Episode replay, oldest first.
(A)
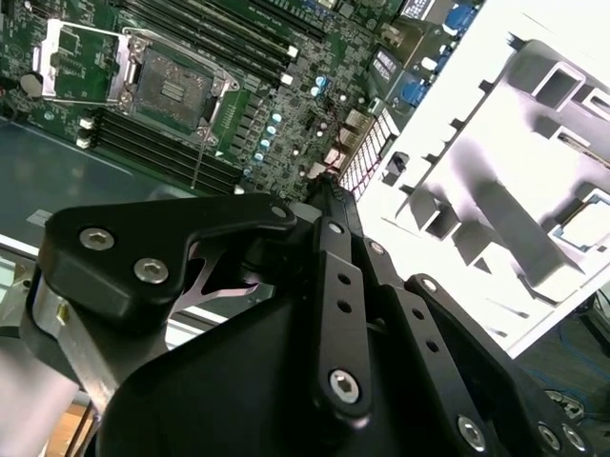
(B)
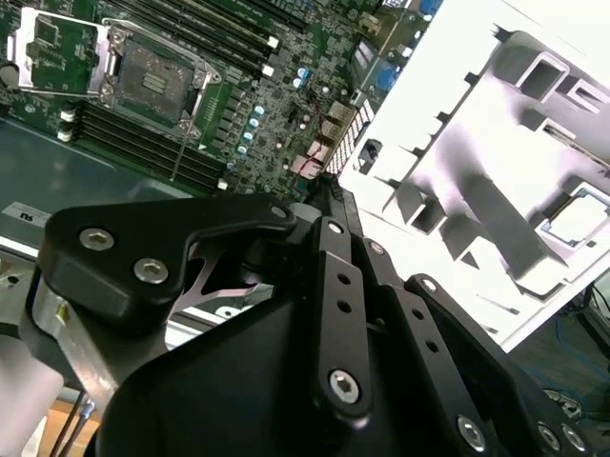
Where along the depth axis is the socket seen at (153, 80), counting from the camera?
0.324m
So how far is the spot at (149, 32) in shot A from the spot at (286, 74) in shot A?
0.118m
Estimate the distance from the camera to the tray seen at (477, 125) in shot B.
0.351m
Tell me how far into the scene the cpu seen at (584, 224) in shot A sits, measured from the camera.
0.384m
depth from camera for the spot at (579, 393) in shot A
1.873m
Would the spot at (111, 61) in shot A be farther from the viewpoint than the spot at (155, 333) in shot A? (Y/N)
Y
